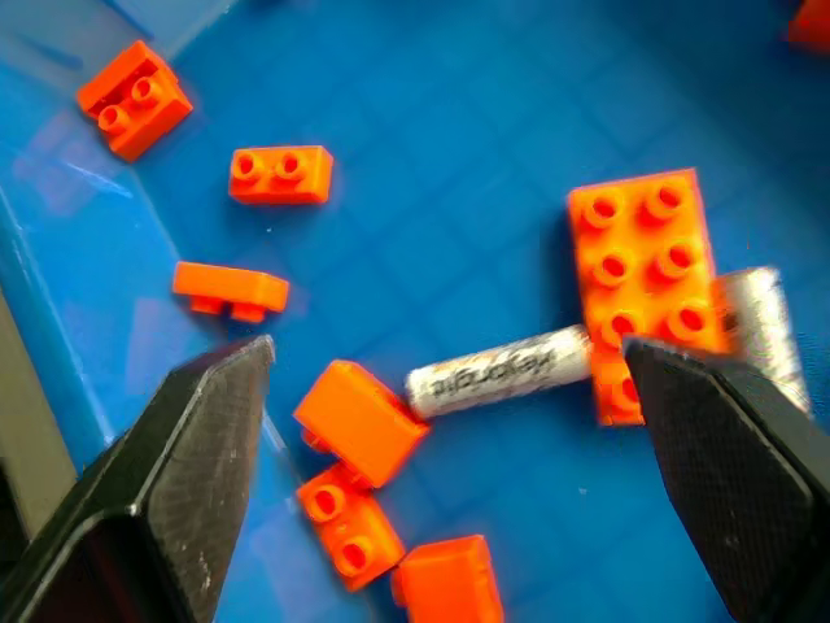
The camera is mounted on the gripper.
Operator: What does the silver-grey battery at (549, 360) measure lengthwise, in inches?
Robot: about 1.8in
Operator: Hey, how wide's the silver-grey battery at (549, 360), in inches?
Robot: about 0.5in
